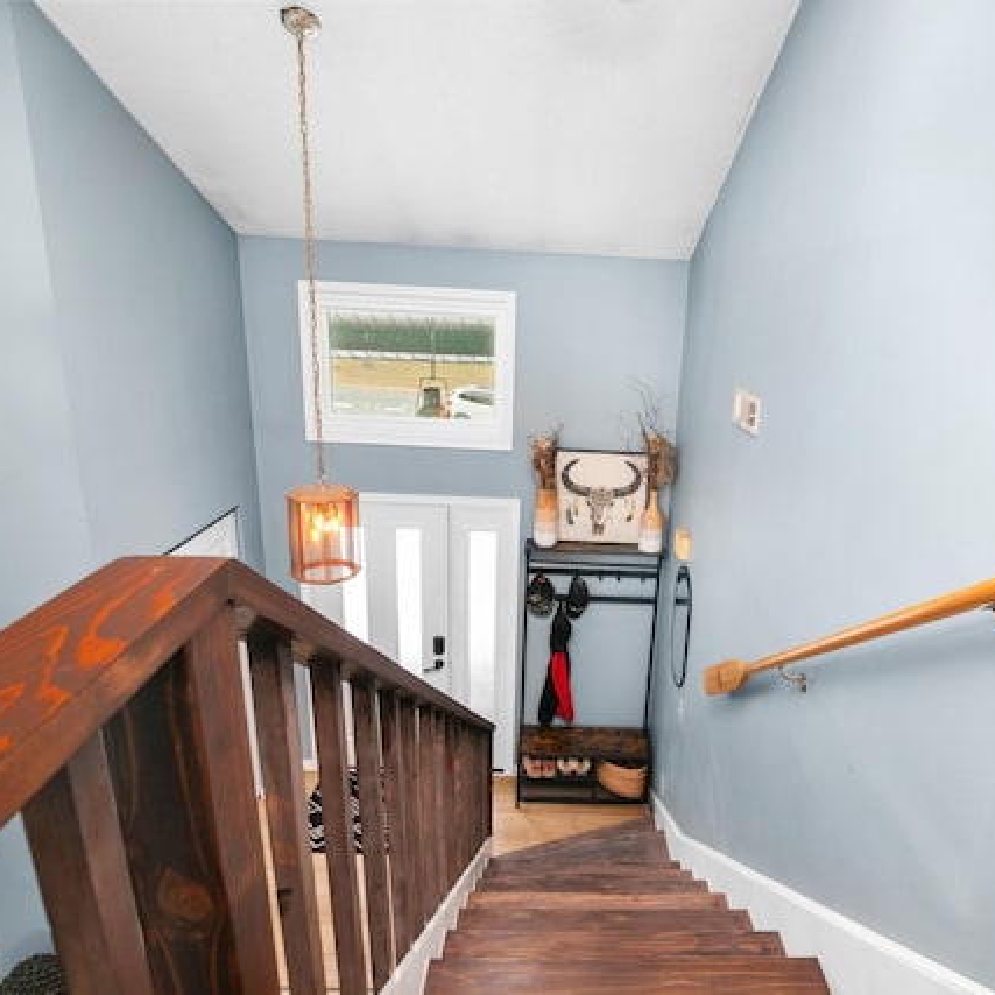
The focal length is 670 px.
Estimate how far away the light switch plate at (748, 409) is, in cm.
256.6
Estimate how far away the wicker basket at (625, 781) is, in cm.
425.4
